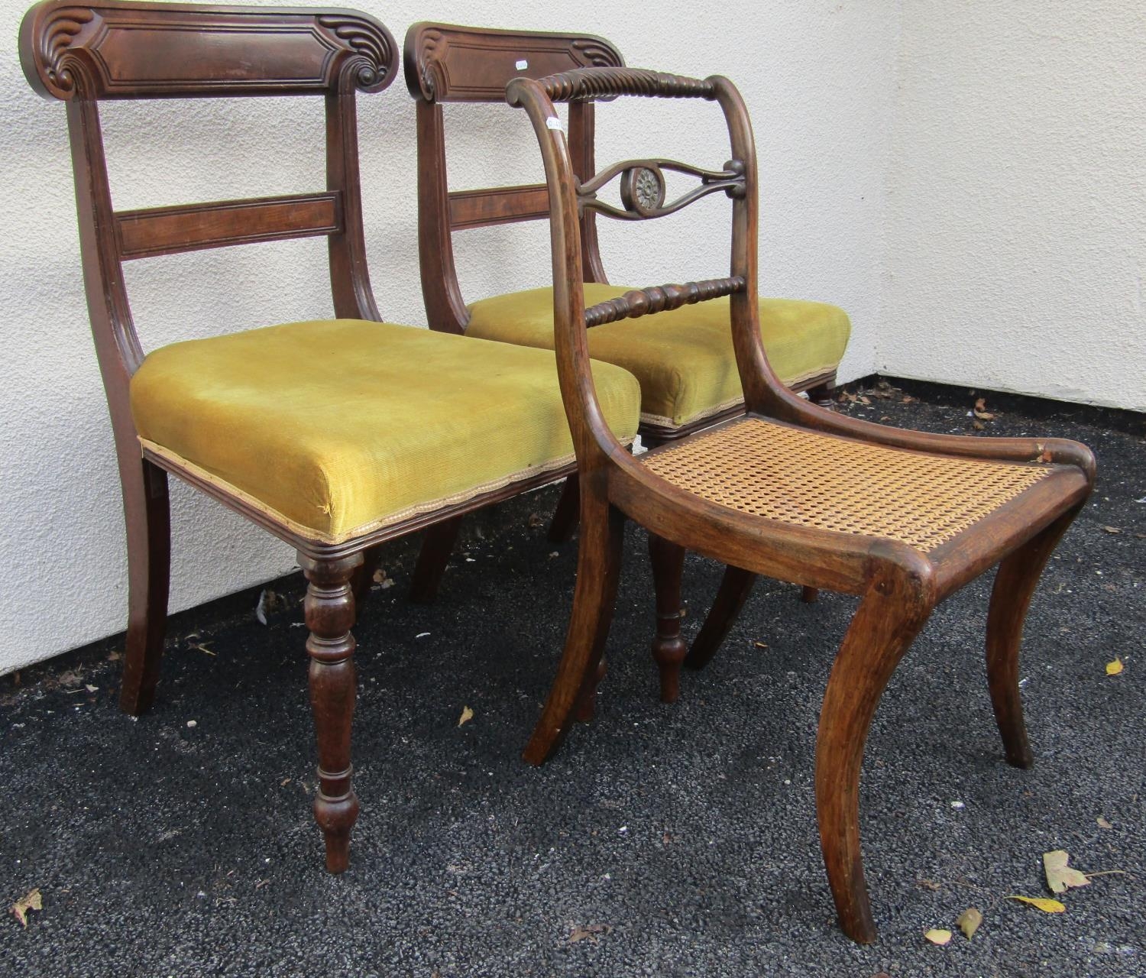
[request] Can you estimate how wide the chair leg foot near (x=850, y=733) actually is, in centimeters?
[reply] Roughly 4.7 cm.
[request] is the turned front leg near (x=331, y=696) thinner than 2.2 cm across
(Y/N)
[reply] N.
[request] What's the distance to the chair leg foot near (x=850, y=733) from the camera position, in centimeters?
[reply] Roughly 160.1 cm.
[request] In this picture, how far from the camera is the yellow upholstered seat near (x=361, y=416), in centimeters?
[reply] Roughly 166.1 cm.
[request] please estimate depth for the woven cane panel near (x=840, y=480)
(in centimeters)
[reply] Roughly 174.6 cm.
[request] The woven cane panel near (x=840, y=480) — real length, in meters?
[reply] Roughly 0.435 m.
